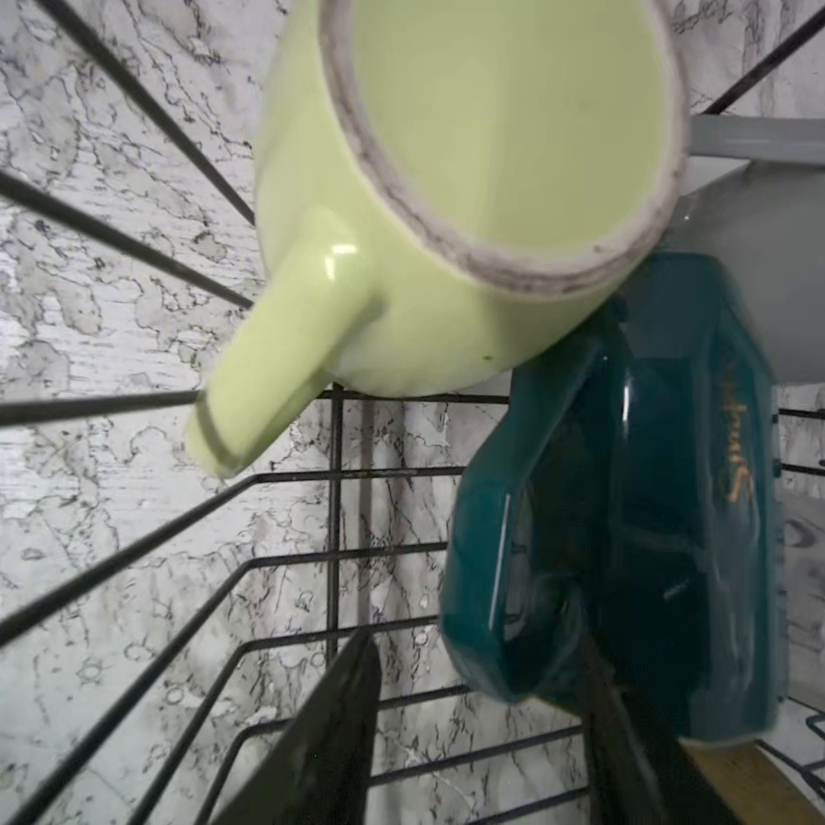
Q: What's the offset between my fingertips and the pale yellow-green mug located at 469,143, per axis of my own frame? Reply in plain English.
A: To get to the pale yellow-green mug located at 469,143: 0.2 cm left, 8.8 cm up and 0.2 cm forward.
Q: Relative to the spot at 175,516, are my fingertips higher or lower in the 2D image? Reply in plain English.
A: In the 2D image, the fingertips appear lower than the spot at 175,516.
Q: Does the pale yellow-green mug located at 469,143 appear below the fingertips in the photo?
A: No.
